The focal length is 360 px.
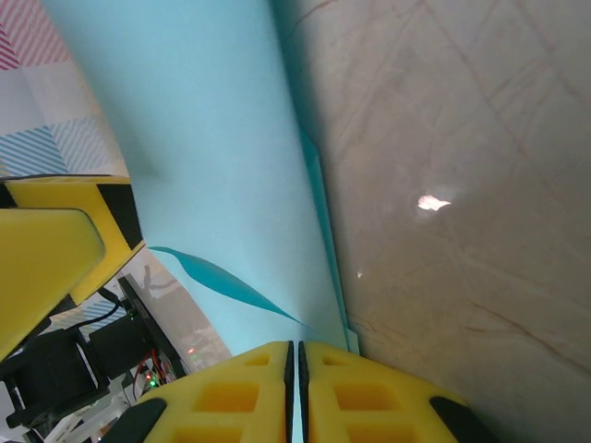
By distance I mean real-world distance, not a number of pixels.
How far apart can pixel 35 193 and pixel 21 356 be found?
1.073ft

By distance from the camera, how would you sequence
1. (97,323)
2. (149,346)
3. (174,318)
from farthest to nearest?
(97,323), (149,346), (174,318)

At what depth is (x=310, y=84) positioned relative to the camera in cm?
6.1

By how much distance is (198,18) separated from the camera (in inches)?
2.83

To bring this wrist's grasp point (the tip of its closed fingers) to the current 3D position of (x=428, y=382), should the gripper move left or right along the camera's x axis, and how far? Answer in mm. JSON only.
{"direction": "right", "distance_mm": 24}

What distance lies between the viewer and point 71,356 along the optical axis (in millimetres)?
387

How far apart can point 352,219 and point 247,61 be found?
0.115 feet

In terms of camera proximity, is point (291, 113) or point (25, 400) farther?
point (25, 400)

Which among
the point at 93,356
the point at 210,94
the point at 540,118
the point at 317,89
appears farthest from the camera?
the point at 93,356

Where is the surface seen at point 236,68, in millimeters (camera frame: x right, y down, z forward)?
(-11, -30, 70)

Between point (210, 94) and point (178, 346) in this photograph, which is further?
point (178, 346)

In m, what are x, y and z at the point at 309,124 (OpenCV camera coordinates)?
(0.003, -0.018, 0.065)

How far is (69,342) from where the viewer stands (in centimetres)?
39.4

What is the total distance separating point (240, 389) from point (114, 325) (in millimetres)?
427

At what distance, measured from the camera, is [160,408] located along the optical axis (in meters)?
0.060

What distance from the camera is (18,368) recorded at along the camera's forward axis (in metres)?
0.365

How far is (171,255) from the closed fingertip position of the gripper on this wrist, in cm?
7.5

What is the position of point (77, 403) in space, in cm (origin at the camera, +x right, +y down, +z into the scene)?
(-22.3, 18.8, 37.4)

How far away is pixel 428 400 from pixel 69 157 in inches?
20.32

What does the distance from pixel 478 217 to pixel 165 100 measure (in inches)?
3.28

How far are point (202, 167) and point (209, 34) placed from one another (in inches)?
1.41

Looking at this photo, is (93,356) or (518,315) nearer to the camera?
(518,315)

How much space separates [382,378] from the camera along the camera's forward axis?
0.069 m

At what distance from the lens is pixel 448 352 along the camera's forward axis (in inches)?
2.38

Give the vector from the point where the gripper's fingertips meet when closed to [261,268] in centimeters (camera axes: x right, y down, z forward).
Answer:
(-0.9, -2.3, 0.5)

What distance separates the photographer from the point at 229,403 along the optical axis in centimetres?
7.1

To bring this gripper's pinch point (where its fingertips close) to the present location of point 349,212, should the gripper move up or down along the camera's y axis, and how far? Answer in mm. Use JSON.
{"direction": "up", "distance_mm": 37}
